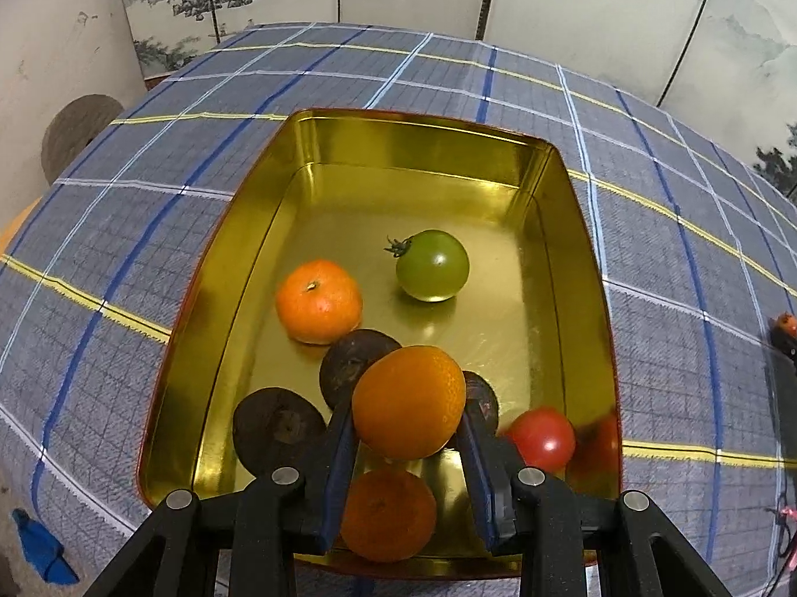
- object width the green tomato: 3.7 cm
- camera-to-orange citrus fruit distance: 9.8 cm
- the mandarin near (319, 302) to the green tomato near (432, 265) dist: 5.5 cm
